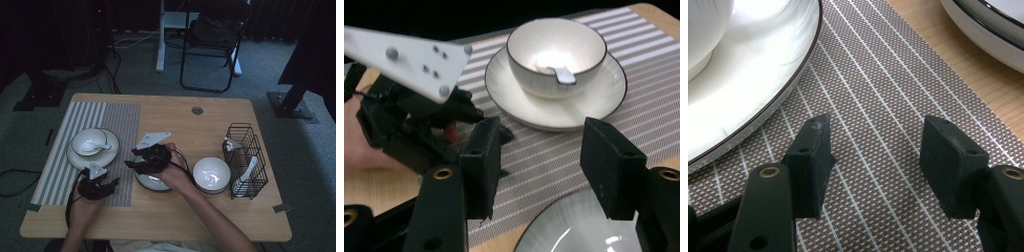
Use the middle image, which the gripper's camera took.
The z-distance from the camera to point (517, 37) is 0.286 m.
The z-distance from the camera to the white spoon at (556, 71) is 0.222 m.
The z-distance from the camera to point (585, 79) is 0.239 m.
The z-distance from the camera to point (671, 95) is 0.304 m.
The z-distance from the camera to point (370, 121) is 0.167 m.
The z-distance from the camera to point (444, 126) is 0.249 m.
